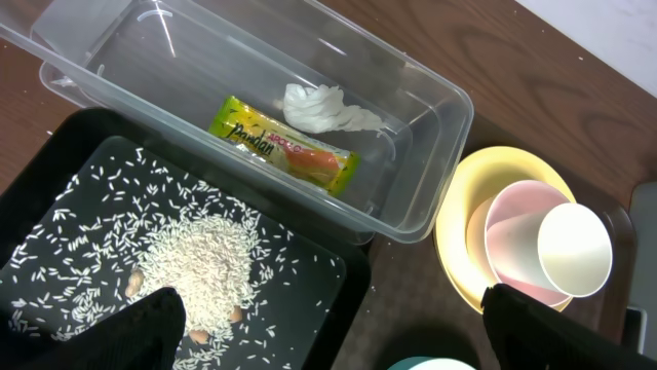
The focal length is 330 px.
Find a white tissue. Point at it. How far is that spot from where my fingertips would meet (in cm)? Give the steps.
Where the fingertips would meet: pixel (328, 303), depth ≈ 9.5 cm
White tissue: pixel (315, 112), depth ≈ 30.3 cm
Ahead = object depth - fingertip depth = 30.3 - 9.5 = 20.8 cm
Right of the fingertips ≈ -1.3 cm
Down from the fingertips ≈ -10.0 cm
Distance = √(ahead² + right² + down²) = √(20.8² + (-1.3)² + (-10.0)²) = 23.1 cm
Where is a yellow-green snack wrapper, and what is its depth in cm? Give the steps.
Location: (313, 160)
Edge pixels: (219, 112), (350, 177)
Size in pixels = √((350 - 219)² + (177 - 112)²) = 146 px
Real size ≈ 13.2 cm
Distance from the camera = focal length × real size / size in pixels = 330 × 13.2 / 146 = 29.8 cm
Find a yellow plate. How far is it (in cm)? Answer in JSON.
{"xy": [496, 165], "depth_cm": 36.7}
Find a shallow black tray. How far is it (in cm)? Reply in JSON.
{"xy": [92, 124], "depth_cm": 27.3}
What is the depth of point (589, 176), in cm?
41.2
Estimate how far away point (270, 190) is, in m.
0.295
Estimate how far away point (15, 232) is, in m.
0.257
